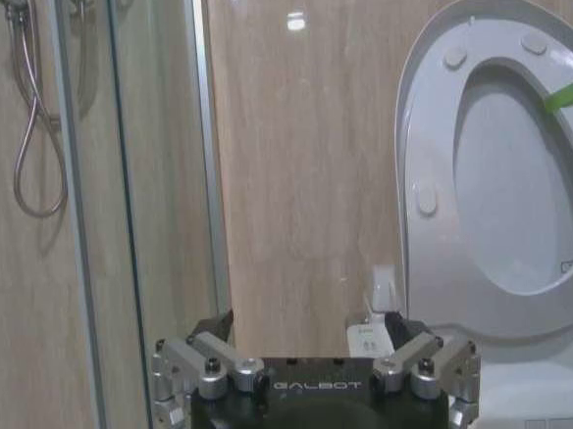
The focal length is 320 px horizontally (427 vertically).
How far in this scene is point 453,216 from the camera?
1.591 feet

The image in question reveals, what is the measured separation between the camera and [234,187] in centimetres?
86.0

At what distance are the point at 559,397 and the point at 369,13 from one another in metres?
0.73

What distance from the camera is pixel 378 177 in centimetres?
82.7

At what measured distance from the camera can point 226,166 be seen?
864 mm

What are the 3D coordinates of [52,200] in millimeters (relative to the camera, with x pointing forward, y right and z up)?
(931, -676, 31)

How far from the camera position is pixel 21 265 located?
93.8 cm

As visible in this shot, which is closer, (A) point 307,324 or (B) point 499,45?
(B) point 499,45

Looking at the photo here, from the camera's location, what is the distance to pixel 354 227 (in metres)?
0.83

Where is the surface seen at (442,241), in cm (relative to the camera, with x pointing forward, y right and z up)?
(47.7, 23.9, -3.1)

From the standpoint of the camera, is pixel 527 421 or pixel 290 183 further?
pixel 290 183

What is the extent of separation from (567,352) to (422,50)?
17.00 inches

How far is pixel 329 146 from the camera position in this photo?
83.9 cm

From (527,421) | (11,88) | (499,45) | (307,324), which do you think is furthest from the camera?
(11,88)

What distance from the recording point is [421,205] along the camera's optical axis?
49.4 cm

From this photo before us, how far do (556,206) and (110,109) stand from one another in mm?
726

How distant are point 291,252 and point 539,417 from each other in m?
0.56

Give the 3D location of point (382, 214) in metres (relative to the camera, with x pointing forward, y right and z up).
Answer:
(0.826, 0.250, 0.001)

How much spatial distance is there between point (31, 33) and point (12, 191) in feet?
1.12

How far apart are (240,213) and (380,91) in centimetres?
44.1

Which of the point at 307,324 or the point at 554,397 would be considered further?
the point at 307,324

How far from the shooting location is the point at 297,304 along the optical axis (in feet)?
2.73

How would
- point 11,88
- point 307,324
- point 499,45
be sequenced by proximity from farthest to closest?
point 11,88 > point 307,324 > point 499,45
